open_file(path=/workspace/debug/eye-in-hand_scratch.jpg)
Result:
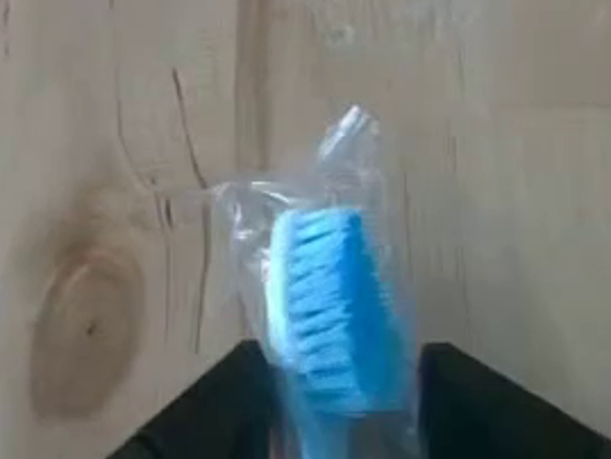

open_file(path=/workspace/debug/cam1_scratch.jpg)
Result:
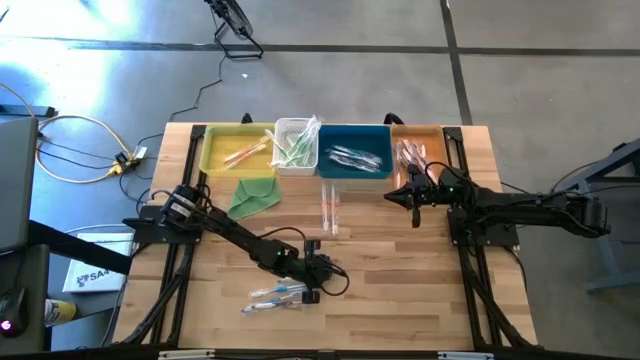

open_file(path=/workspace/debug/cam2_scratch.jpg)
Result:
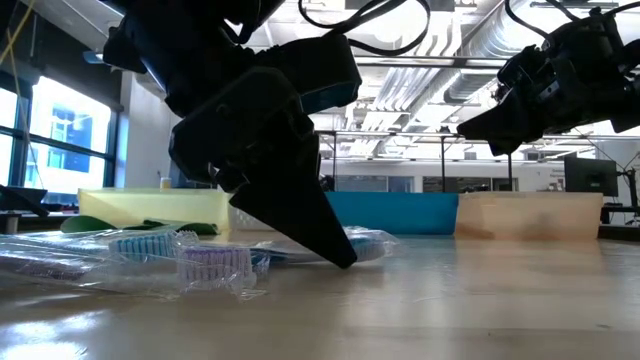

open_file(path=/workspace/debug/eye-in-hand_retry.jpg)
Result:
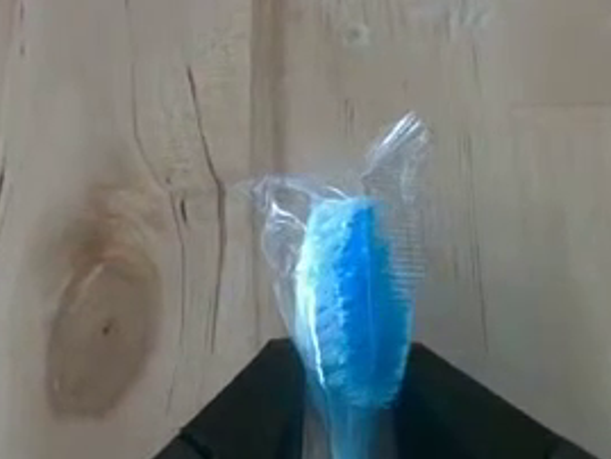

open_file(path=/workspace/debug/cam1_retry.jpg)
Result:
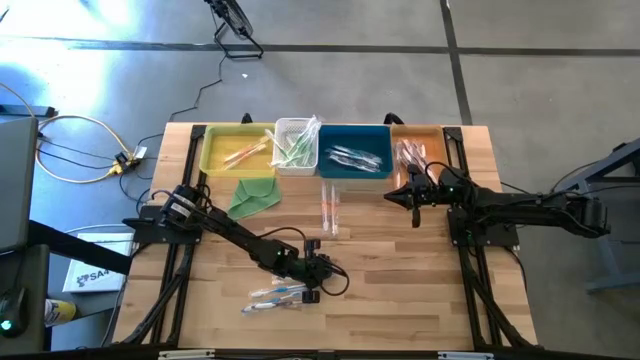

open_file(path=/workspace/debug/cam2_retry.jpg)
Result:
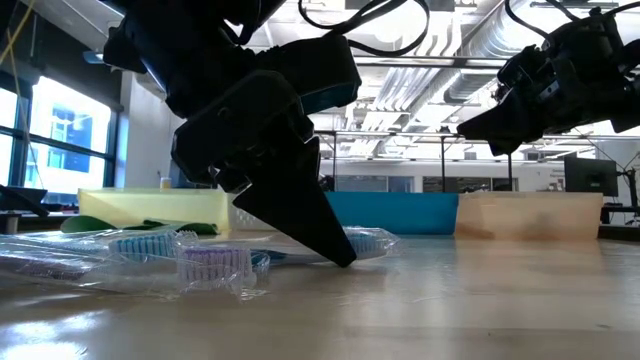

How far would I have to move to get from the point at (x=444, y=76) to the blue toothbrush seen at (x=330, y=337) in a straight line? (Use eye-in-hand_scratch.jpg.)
56 millimeters
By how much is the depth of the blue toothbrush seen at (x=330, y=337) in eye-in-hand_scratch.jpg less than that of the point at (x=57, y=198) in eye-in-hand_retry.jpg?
24 millimeters
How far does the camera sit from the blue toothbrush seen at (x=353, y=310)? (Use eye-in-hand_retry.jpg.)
100 millimeters
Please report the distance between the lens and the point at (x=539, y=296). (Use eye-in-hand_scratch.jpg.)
115 millimeters
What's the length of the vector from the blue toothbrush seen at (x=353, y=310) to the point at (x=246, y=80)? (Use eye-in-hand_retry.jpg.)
49 millimeters
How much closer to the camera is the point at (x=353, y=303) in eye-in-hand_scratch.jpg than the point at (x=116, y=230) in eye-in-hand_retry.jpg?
21 millimeters
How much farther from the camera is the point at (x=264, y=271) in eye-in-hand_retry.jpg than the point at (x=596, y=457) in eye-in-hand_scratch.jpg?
45 millimeters
